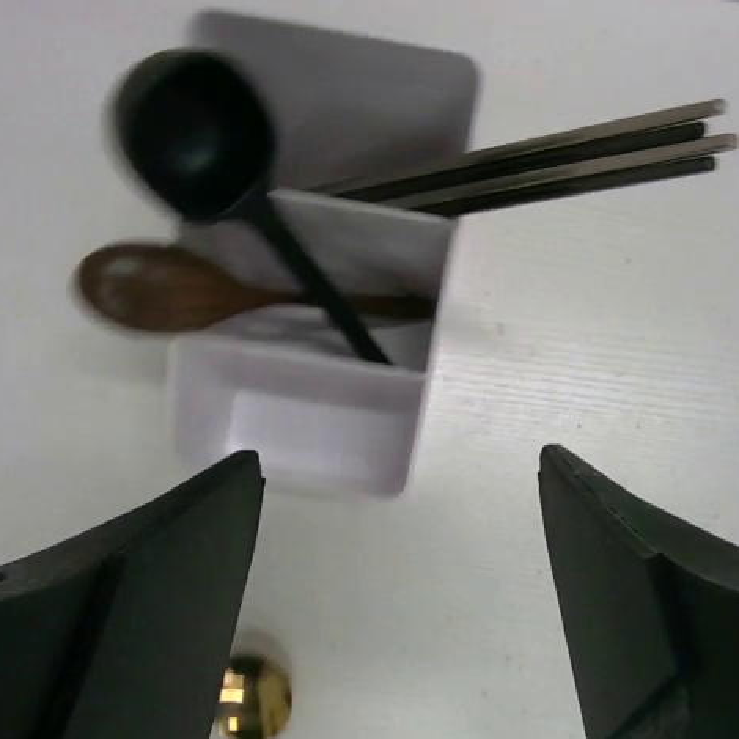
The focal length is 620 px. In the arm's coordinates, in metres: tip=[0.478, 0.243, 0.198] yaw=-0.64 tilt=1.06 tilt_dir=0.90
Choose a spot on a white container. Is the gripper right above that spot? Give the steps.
White container: at (327, 428)
Spot straight below the gripper: (396, 480)
Gap right in the image: about -0.034 m
Gap up in the image: about 0.026 m
Image right, in the arm's axes = (cos(yaw), sin(yaw)) = (cos(-0.64), sin(-0.64)) = (0.802, -0.597)
Image up, in the arm's axes = (-sin(yaw), cos(yaw)) = (0.597, 0.802)
Move = gap right * image right + gap up * image up = -0.034 * (0.802, -0.597) + 0.026 * (0.597, 0.802) = (-0.012, 0.041) m
Goal = tip + move = (0.478, 0.243) + (-0.012, 0.041) = (0.466, 0.284) m
Distance to move = sqrt((-0.012)^2 + 0.041^2) = 0.043 m
Lined up (within 0.02 m)? 0.043 >= 0.02, so no
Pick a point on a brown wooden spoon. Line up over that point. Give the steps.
Brown wooden spoon: at (151, 286)
Spot straight below the gripper: (396, 480)
Gap right in the image: about -0.081 m
Gap up in the image: about 0.060 m
Image right, in the arm's axes = (cos(yaw), sin(yaw)) = (cos(-0.64), sin(-0.64)) = (0.802, -0.597)
Image up, in the arm's axes = (-sin(yaw), cos(yaw)) = (0.597, 0.802)
Move = gap right * image right + gap up * image up = -0.081 * (0.802, -0.597) + 0.060 * (0.597, 0.802) = (-0.029, 0.096) m
Goal = tip + move = (0.478, 0.243) + (-0.029, 0.096) = (0.449, 0.339) m
Distance to move = sqrt((-0.029)^2 + 0.096^2) = 0.100 m
Lined up already (within 0.02 m)? 0.100 >= 0.02, so no
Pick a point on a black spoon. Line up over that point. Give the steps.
Black spoon: at (191, 134)
Spot straight below the gripper: (396, 480)
Gap right in the image: about -0.061 m
Gap up in the image: about 0.098 m
Image right, in the arm's axes = (cos(yaw), sin(yaw)) = (cos(-0.64), sin(-0.64)) = (0.802, -0.597)
Image up, in the arm's axes = (-sin(yaw), cos(yaw)) = (0.597, 0.802)
Move = gap right * image right + gap up * image up = -0.061 * (0.802, -0.597) + 0.098 * (0.597, 0.802) = (0.010, 0.115) m
Goal = tip + move = (0.478, 0.243) + (0.010, 0.115) = (0.488, 0.358) m
Distance to move = sqrt(0.010^2 + 0.115^2) = 0.115 m
Lined up already (within 0.02 m)? 0.115 >= 0.02, so no
